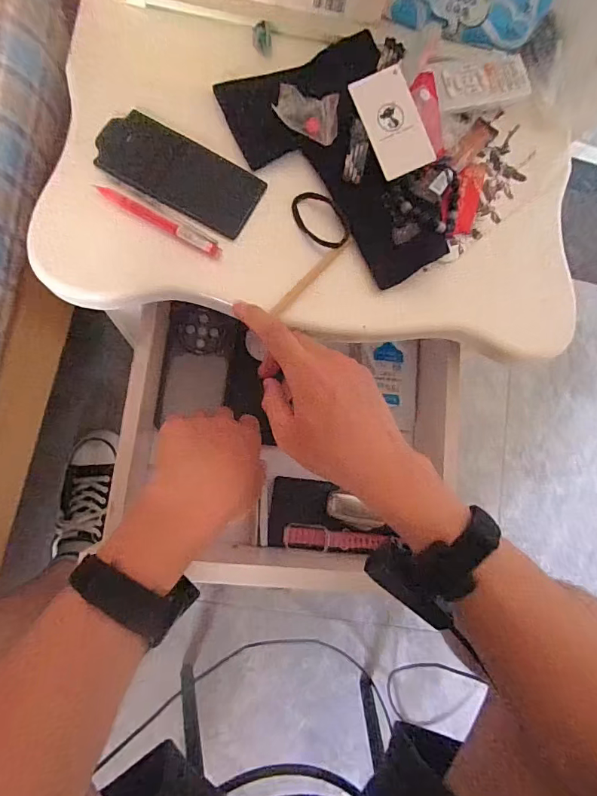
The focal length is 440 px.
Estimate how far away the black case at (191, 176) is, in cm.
39.0
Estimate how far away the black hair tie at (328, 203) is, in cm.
40.5
